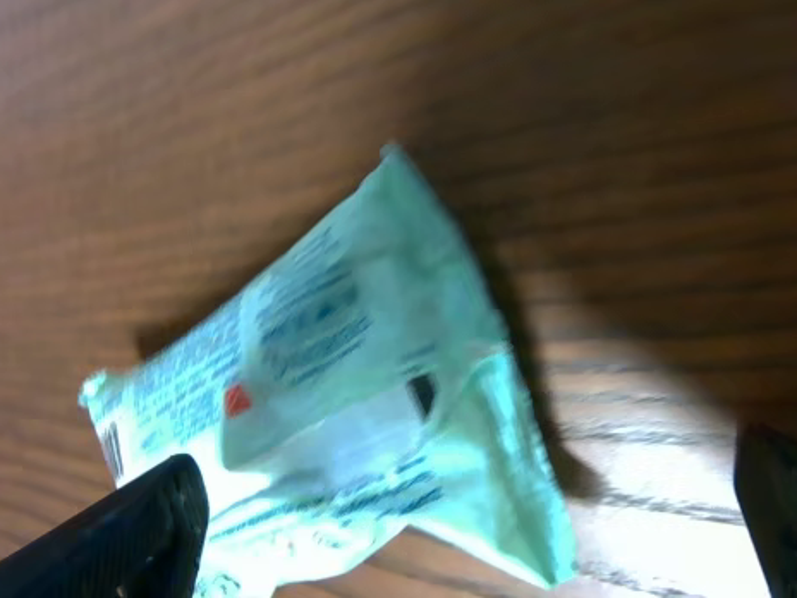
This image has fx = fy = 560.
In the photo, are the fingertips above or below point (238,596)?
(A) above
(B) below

A

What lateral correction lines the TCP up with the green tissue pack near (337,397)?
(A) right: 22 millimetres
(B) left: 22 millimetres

B

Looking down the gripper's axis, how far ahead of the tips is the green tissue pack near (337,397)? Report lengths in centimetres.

1.2 centimetres

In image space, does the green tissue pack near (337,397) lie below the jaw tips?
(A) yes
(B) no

B

